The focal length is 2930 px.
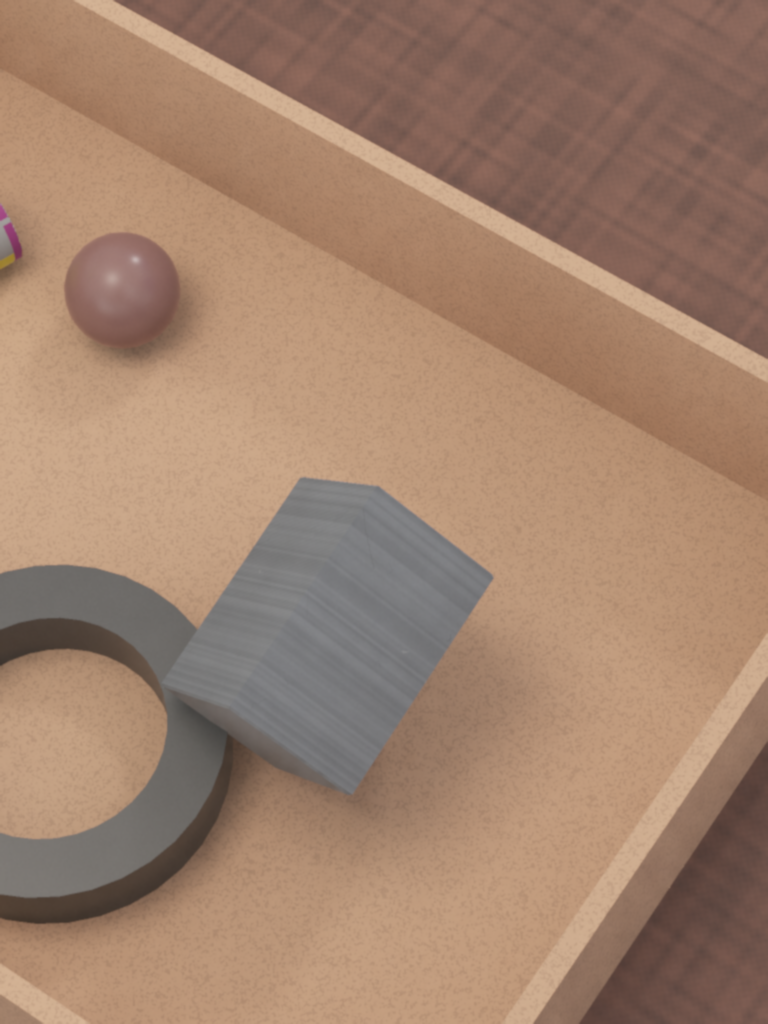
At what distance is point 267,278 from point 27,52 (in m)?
0.12

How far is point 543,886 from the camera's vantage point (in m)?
0.92

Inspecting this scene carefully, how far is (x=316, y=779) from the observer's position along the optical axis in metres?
0.89

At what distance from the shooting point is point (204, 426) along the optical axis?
3.283 ft

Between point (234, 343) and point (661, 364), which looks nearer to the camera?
point (661, 364)

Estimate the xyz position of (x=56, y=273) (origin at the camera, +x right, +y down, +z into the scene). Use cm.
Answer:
(-11.5, -8.4, 103.1)

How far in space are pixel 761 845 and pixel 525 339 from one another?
0.627 feet

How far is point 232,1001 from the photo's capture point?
0.91m

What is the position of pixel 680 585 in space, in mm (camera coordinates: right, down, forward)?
(98, 24, 968)

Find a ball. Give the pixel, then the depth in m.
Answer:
(122,290), 0.984 m

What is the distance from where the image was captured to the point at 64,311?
3.358ft

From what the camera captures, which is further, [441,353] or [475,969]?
[441,353]

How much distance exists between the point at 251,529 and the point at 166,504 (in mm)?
31

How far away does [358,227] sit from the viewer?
1.00 m

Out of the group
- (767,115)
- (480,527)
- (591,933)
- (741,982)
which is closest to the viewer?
(591,933)

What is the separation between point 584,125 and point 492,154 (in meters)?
0.04

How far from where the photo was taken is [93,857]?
0.90 metres

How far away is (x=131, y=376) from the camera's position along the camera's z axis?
1011mm
